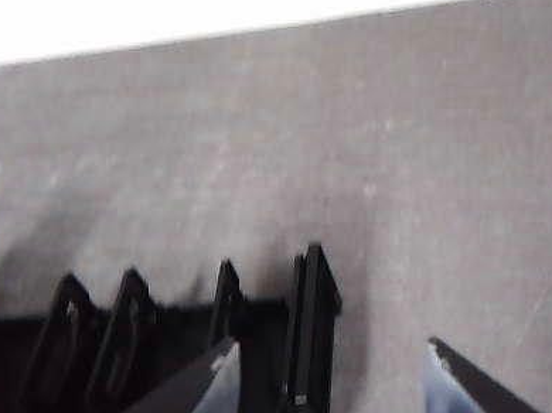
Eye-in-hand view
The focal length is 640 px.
distance camera pixel (x=489, y=10)
(in inches)

26.4 inches

Pixel (x=322, y=207) or pixel (x=293, y=333), farther from camera?

pixel (x=322, y=207)

Estimate the camera's range to pixel (x=388, y=88). (in inches)

24.8 inches

Report the depth value at pixel (x=23, y=337). (in inches)

20.8 inches

Relative to the camera, is pixel (x=138, y=28) farther off than pixel (x=293, y=410)?

yes

